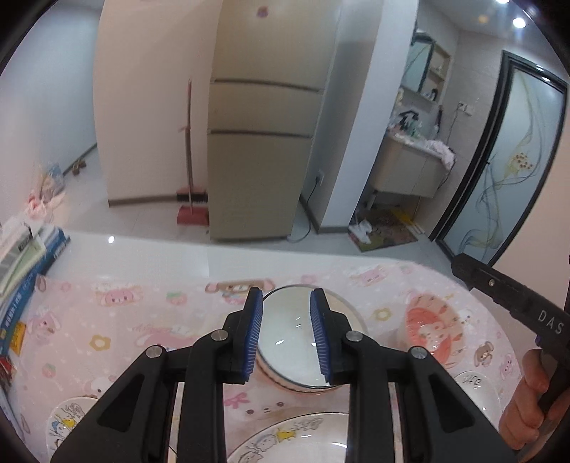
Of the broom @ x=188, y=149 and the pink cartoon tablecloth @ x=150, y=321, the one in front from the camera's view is the pink cartoon tablecloth.
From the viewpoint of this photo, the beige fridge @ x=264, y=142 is 0.963 m away.
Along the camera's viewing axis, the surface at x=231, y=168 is 1.018 m out.
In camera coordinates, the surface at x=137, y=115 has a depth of 1.030 m.
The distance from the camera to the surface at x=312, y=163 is 1.599 m.
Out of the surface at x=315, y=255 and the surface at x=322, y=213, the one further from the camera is the surface at x=322, y=213.
